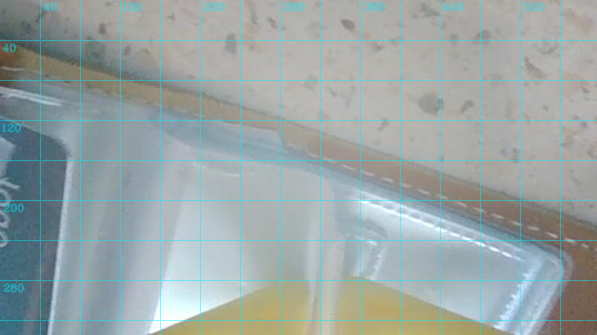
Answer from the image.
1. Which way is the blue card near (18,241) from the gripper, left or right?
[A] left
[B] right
A
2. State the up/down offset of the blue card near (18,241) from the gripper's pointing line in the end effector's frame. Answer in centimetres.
Up by 1.1 centimeters.
